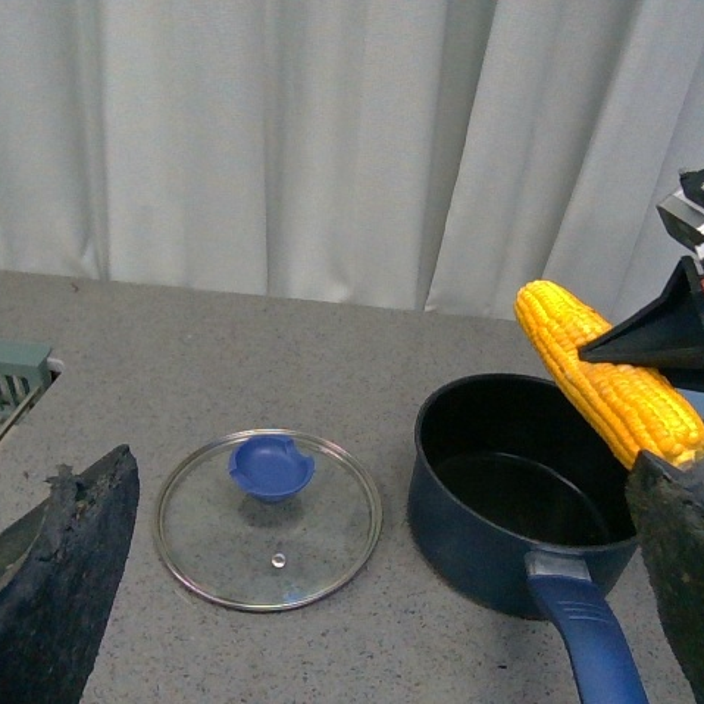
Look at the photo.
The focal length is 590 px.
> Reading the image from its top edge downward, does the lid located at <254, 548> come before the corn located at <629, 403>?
no
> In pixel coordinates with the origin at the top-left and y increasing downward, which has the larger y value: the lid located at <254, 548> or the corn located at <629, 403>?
the lid
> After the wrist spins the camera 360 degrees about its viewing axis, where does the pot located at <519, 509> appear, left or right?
right
